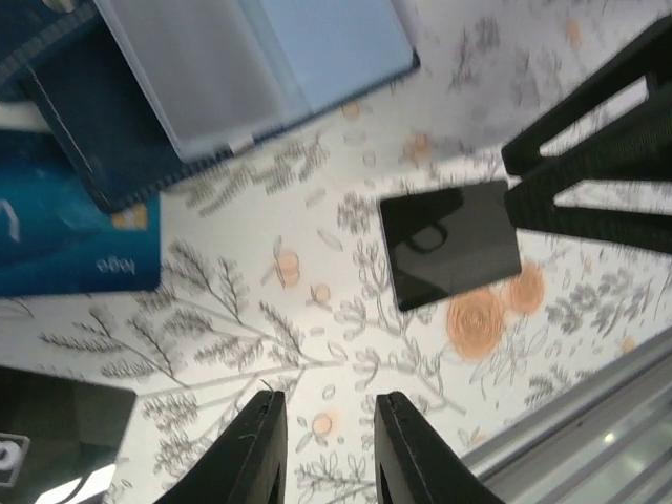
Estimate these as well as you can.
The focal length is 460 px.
From the camera's view, to sweep the black card at (450, 235) away from the gripper, do you sweep to the left?
Answer: No
If this image were split down the middle into two tiles, which tile would hold the black card at (450, 235), right or left?
Answer: Right
